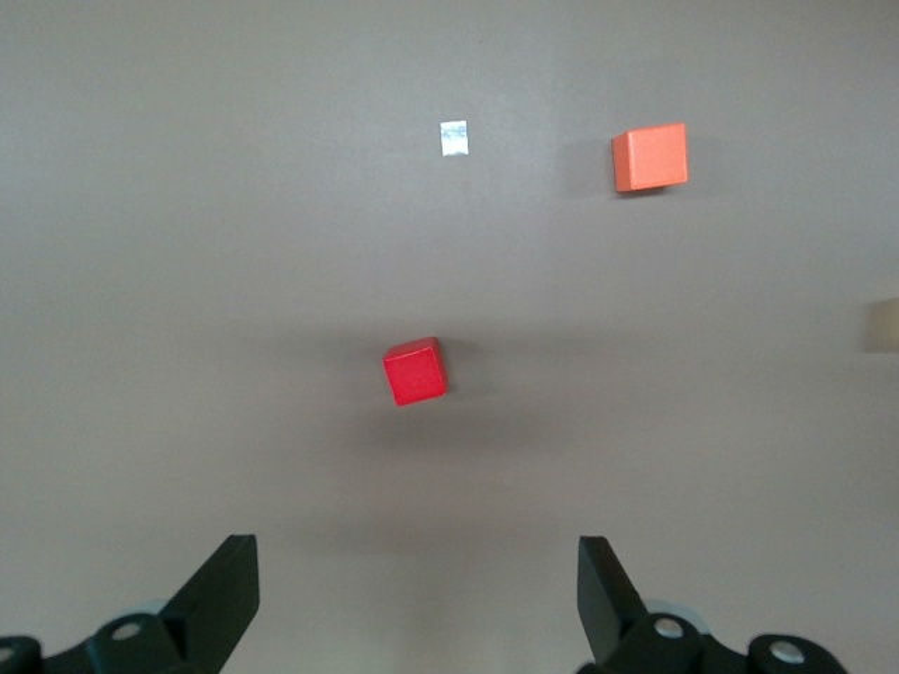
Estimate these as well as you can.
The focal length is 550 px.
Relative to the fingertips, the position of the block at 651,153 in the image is higher.
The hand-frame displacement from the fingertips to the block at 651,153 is 178 millimeters right, 197 millimeters up and 316 millimeters forward.
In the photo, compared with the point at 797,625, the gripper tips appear higher.
